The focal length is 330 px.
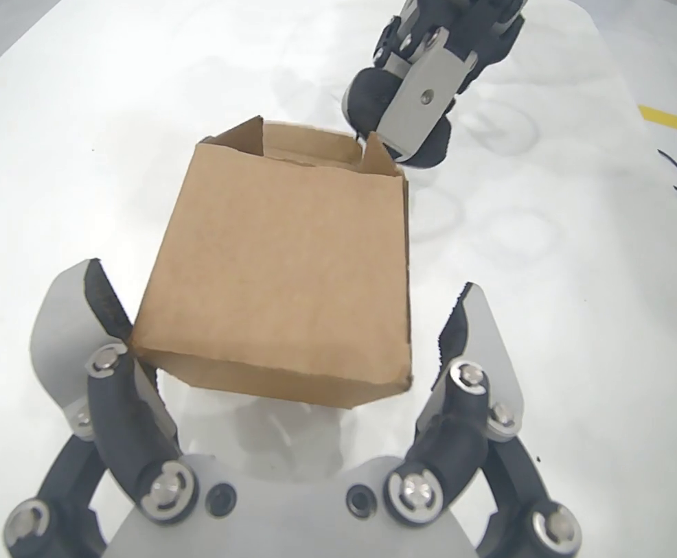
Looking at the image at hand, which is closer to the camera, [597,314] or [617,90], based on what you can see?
[597,314]

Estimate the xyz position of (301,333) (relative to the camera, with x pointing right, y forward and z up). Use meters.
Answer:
(-0.011, 0.101, -0.017)

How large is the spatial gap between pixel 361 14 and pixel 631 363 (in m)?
0.38

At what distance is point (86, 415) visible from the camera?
0.07 m

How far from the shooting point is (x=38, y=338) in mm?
69

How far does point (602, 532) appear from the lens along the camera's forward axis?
16.9 centimetres

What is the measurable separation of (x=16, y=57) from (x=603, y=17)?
2625 mm

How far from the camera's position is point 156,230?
18.8cm

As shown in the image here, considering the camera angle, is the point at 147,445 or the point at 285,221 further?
the point at 285,221

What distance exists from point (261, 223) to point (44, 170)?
193mm

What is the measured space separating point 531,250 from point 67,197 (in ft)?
1.02

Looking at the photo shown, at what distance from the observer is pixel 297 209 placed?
0.380 feet

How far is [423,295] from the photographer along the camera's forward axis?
0.21 meters

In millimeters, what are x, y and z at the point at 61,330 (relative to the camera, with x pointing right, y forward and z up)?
(-68, 72, -13)

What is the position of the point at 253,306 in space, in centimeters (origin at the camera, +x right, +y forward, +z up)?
(-2.6, 10.0, -0.9)

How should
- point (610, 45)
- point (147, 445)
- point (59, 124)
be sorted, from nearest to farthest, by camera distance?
point (147, 445), point (59, 124), point (610, 45)

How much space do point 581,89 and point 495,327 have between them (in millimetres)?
375

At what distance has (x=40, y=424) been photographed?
0.13 meters

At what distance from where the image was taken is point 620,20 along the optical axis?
5.846ft

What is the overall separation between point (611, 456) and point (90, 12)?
1.716 ft

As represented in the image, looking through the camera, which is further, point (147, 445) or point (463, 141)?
point (463, 141)

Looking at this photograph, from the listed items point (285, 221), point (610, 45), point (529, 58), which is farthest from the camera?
point (610, 45)

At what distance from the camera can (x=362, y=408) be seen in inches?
6.68
